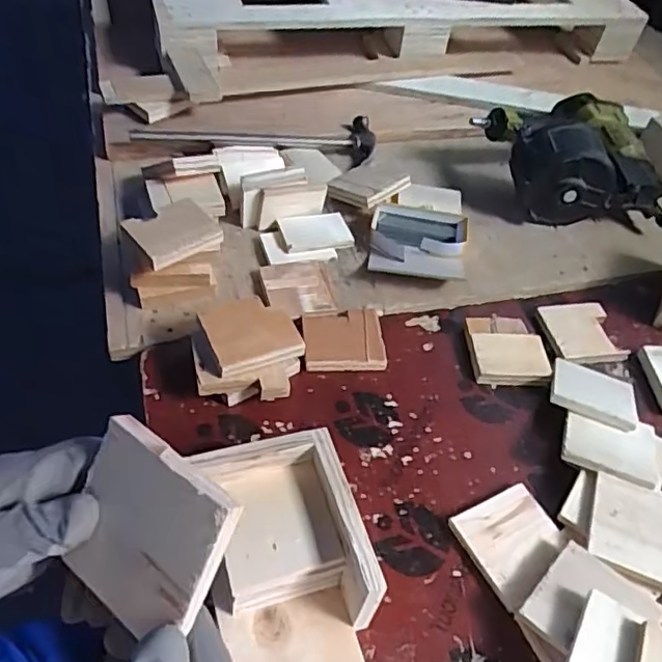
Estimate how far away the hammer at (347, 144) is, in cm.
91.7
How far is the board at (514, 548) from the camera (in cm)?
57.6
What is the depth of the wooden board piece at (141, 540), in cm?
31.1
